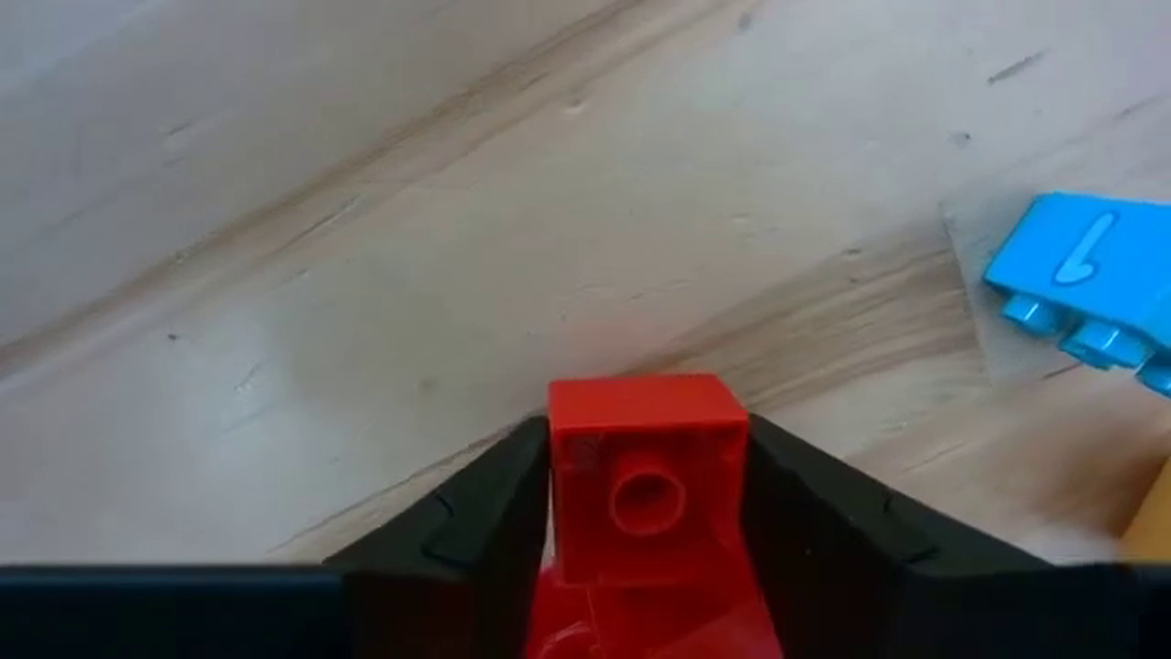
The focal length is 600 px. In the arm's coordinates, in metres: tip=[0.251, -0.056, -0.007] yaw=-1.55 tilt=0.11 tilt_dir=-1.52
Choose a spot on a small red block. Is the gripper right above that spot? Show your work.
Small red block: at (644, 480)
Spot straight below the gripper: (645, 438)
Offset right in the picture ≈ -0.003 m
Offset up in the picture ≈ 0.003 m
Picture right, in the arm's axes = (cos(yaw), sin(yaw)) = (cos(-1.55), sin(-1.55)) = (0.021, -1.000)
Picture up, in the arm's axes = (-sin(yaw), cos(yaw)) = (1.000, 0.021)
Move = offset right × picture right + offset up × picture up = -0.003 × (0.021, -1.000) + 0.003 × (1.000, 0.021) = (0.003, 0.003) m
New position = tip + move = (0.251, -0.056) + (0.003, 0.003) = (0.254, -0.053) m
Length of the move = √(0.003² + 0.003²) = 0.004 m
Lined up (within 0.02 m)? 0.004 < 0.02, so yes
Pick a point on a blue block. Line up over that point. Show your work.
Blue block: at (1080, 275)
Spot straight below the gripper: (645, 438)
Offset right in the picture ≈ 0.070 m
Offset up in the picture ≈ 0.032 m
Picture right, in the arm's axes = (cos(yaw), sin(yaw)) = (cos(-1.55), sin(-1.55)) = (0.021, -1.000)
Picture up, in the arm's axes = (-sin(yaw), cos(yaw)) = (1.000, 0.021)
Move = offset right × picture right + offset up × picture up = 0.070 × (0.021, -1.000) + 0.032 × (1.000, 0.021) = (0.033, -0.069) m
New position = tip + move = (0.251, -0.056) + (0.033, -0.069) = (0.284, -0.125) m
Length of the move = √(0.033² + (-0.069)²) = 0.076 m
Lined up to begin with (within 0.02 m)? 0.076 ≥ 0.02, so no
